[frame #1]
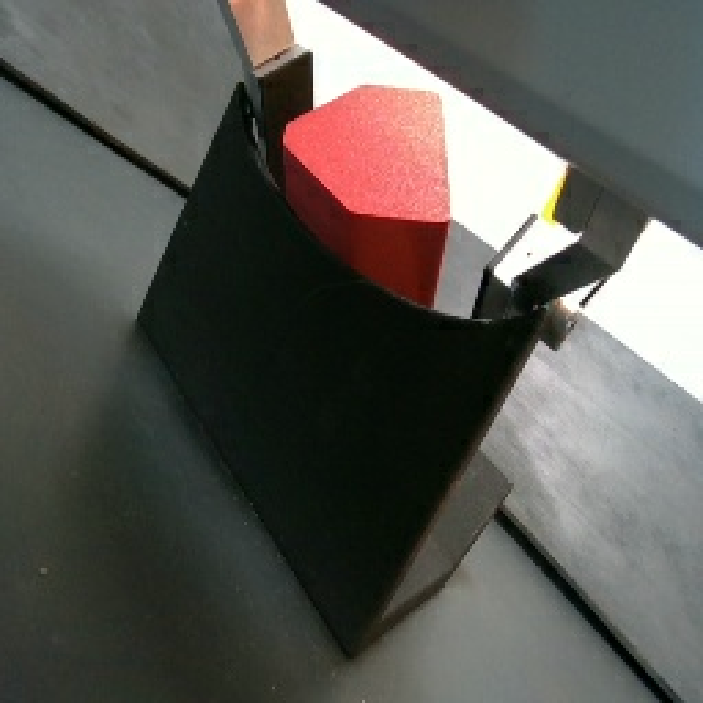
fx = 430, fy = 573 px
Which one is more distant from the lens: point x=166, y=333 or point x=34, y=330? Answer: point x=166, y=333
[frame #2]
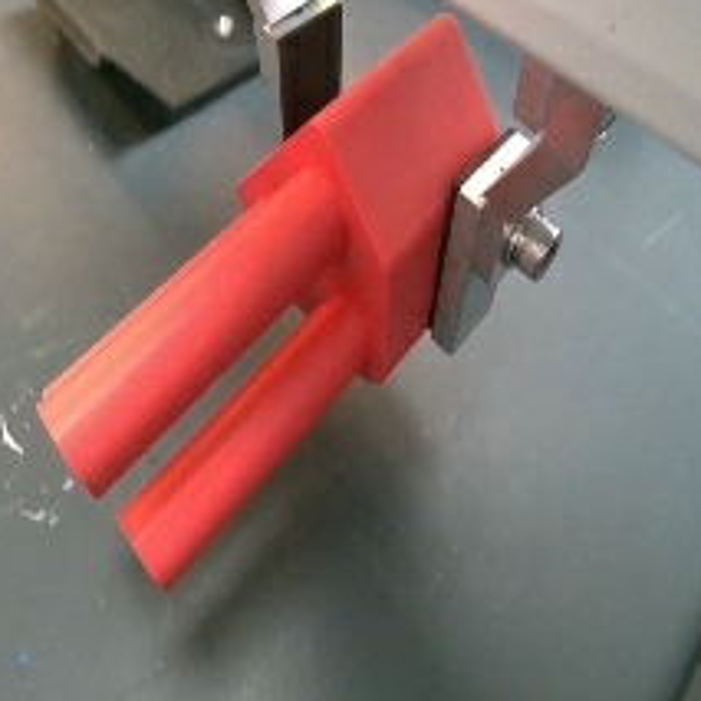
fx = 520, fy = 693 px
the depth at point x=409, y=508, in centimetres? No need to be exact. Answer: approx. 16 cm
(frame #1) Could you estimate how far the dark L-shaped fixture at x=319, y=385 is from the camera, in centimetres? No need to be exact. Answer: approx. 12 cm
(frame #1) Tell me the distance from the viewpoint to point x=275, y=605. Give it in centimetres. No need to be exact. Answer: approx. 10 cm
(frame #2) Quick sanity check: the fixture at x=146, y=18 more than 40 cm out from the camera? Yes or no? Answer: no
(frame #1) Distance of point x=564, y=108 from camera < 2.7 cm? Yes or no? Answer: no
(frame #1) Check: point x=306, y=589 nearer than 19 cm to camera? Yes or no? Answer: yes
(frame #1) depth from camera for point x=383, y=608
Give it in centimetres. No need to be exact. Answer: approx. 10 cm
